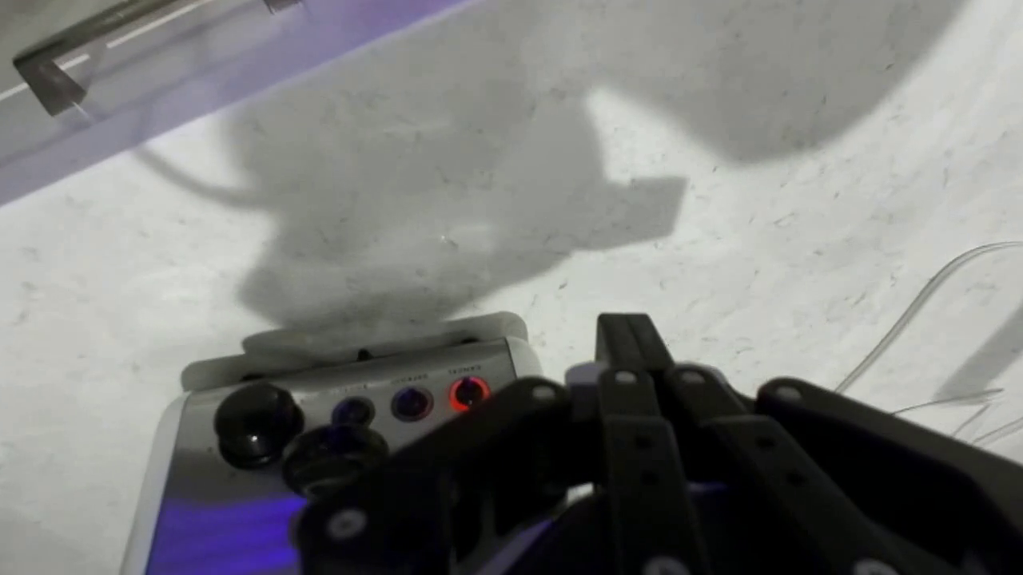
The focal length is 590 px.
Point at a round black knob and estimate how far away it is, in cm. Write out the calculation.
Position in the image: (257, 420)
Opposite edges: (234, 391), (277, 458)
Size in pixels = √((277 − 234)² + (458 − 391)²) = 80 px
Physical size ≈ 2.8 cm
Depth = focal length × physical size / size in pixels = 590 × 2.8 / 80 = 20.6 cm
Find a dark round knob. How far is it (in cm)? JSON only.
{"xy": [339, 450], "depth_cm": 18.4}
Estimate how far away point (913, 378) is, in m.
0.41
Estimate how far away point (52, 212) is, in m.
0.19
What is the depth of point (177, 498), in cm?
20.1
